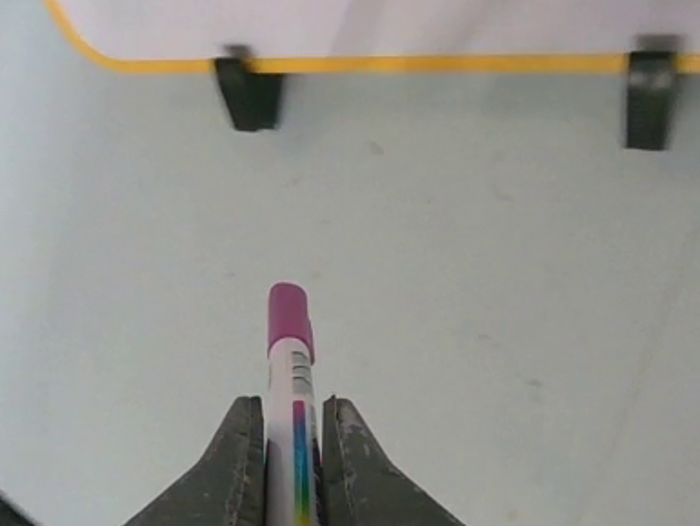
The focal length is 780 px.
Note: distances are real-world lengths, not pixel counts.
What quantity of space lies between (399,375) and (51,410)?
0.655 ft

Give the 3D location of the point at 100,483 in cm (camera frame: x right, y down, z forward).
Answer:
(-12.5, 11.0, 37.7)

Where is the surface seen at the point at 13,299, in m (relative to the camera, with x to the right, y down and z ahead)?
(-0.182, 0.020, 0.411)

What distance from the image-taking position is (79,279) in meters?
0.389

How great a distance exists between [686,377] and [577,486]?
0.171 feet

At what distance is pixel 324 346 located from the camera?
1.051 feet

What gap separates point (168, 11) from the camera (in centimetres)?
31.1

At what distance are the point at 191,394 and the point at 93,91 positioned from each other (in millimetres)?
159

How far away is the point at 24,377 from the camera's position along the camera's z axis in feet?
1.331

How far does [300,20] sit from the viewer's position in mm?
287

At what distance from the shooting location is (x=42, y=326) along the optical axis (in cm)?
40.1

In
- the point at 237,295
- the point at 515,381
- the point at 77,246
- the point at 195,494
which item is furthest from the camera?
the point at 77,246

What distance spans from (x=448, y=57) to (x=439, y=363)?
4.32 inches

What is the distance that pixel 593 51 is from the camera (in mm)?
249

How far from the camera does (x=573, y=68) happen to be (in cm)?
25.6

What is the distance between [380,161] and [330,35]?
52mm

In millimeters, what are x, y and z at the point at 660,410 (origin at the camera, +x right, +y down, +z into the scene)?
(102, 49, 260)

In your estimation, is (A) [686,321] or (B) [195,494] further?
(A) [686,321]

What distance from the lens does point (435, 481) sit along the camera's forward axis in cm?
29.5

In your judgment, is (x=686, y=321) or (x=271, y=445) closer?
(x=271, y=445)

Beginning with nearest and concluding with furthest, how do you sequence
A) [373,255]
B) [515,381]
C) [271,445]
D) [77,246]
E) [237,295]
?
[271,445]
[515,381]
[373,255]
[237,295]
[77,246]

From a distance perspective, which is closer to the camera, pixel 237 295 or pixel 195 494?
pixel 195 494
